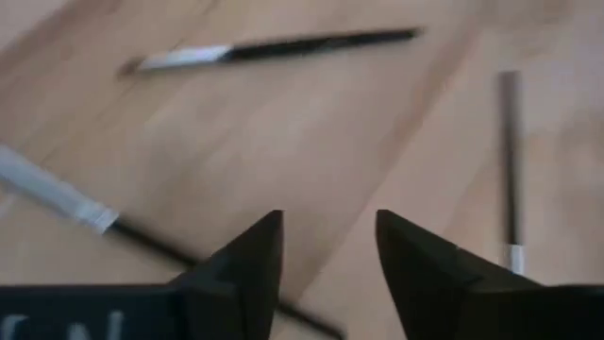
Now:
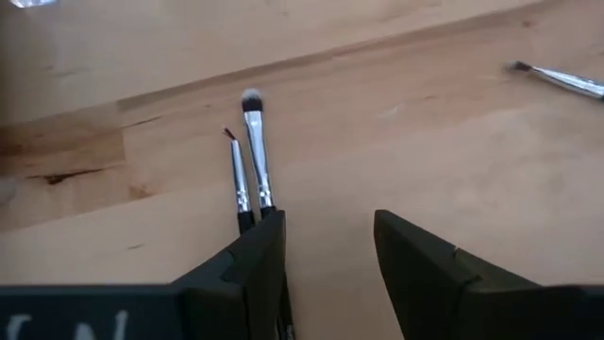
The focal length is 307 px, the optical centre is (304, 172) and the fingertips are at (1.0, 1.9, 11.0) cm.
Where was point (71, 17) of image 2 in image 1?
out of view
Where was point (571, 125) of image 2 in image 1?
[213, 101]
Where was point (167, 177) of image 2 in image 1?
out of view
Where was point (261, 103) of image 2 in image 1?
out of view
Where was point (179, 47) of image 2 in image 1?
out of view
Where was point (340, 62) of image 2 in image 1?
out of view
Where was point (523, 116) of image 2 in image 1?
[169, 114]
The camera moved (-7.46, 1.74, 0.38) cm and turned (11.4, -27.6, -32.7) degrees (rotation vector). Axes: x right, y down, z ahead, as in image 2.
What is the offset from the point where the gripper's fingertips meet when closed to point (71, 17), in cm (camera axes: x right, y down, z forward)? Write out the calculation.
Same point in image 1: out of view, so can't triangulate
Estimated depth ≈ 14.5 cm
Right of the camera ≈ -11.2 cm
Down from the camera ≈ -7.4 cm
Offset = (right, down, depth) − fingertips = (-11.2, -7.4, 14.5) − (1.0, 1.9, 11.0) = (-12.2, -9.3, 3.5) cm
Between the fingers? no
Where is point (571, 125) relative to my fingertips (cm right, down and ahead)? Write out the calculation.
Same point in image 1: (213, 101)
Lens distortion: small
Corrected for the turn = (213, 101) rotated by (-11.4, 27.6, 32.7) degrees = (392, 166)
Disparity in x = 392 − 571 = -179 px
Pixels from centre = 392 − 304 = 88 px
Depth = (focal length × move right − pixels from centre × move ahead) ÷ disparity = (307 × (-7.46) − 88 × 0.38) ÷ (-179) = (-2290.22 − 33.44) ÷ (-179) = -2323.66 ÷ (-179) = 13.0 cm
Right of the camera ≈ 11.5 cm
Down from the camera ≈ -2.0 cm
Offset = (right, down, depth) − fingertips = (11.5, -2.0, 13.0) − (1.0, 1.9, 11.0) = (10.5, -3.9, 2.0) cm
Between the fingers? no
